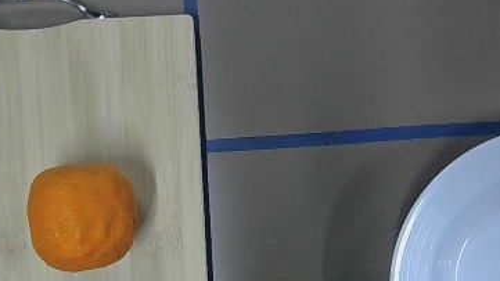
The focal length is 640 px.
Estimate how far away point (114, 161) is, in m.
0.476
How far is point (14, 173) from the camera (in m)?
0.476
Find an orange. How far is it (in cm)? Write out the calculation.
Location: (81, 205)
Opposite edges: (28, 218), (136, 218)
Size in pixels = 136 - 28 = 108 px
Actual size ~ 7.0 cm
Distance = focal length * actual size / size in pixels = 640 * 7.0 / 108 = 41.5 cm
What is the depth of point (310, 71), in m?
0.474
